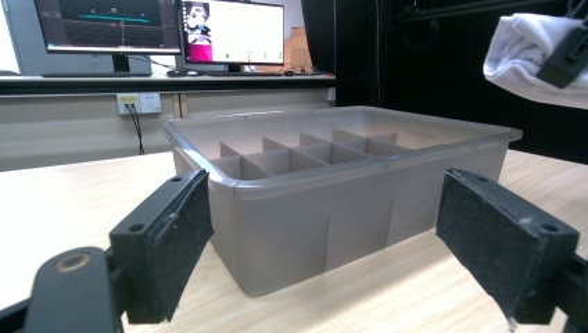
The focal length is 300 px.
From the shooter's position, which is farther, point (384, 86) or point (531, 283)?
point (384, 86)

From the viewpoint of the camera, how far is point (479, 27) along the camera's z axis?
106.8 centimetres

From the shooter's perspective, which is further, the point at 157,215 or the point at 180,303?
the point at 180,303

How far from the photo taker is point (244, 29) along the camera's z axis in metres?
1.702

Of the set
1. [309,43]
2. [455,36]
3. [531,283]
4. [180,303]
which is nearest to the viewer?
[531,283]

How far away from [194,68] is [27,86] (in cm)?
82.0

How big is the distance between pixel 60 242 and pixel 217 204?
6.11 inches

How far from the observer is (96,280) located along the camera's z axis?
5.5cm

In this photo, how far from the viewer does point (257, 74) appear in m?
1.395

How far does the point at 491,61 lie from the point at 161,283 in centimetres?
32.0

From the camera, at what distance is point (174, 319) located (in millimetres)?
169

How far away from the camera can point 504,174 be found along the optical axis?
40.6 cm

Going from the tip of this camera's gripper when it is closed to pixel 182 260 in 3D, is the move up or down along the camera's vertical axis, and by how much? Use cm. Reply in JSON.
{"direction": "down", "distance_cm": 1.8}

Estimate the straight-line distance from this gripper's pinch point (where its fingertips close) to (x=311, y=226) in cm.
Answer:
7.7

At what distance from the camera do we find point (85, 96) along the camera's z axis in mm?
1148

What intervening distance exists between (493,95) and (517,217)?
1223mm

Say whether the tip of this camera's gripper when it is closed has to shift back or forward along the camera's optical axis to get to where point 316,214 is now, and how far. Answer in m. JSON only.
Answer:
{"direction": "forward", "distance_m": 0.070}

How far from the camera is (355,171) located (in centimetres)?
17.8

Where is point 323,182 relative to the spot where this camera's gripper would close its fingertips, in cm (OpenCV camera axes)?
(0.7, 0.1, 5.4)

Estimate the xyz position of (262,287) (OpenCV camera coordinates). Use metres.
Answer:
(-0.019, 0.074, 0.184)

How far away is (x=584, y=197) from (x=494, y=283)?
0.381m

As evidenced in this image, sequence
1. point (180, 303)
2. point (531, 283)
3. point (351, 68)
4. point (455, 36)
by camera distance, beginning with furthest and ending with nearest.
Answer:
point (351, 68) → point (455, 36) → point (180, 303) → point (531, 283)

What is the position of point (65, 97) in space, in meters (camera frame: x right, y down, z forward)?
(-0.856, -0.259, 1.118)

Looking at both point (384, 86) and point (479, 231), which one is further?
point (384, 86)

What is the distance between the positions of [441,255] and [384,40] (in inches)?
53.00

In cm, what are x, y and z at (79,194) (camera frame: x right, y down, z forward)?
(-24.0, 3.1, 33.5)

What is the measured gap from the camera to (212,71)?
1.488 meters
